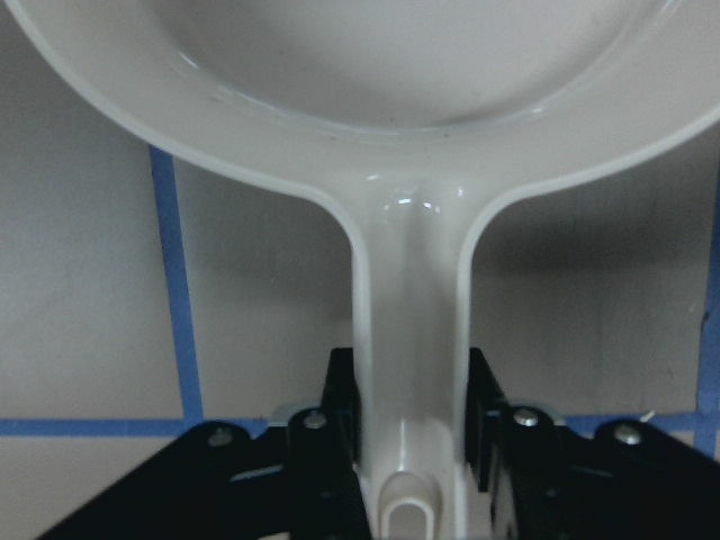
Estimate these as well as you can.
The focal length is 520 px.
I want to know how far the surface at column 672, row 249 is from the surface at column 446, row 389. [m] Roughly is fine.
0.15
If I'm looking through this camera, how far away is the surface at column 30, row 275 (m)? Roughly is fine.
0.24
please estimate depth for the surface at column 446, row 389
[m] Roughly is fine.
0.14
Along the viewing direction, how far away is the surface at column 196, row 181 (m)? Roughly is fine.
0.24
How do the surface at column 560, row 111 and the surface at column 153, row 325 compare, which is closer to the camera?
surface at column 560, row 111
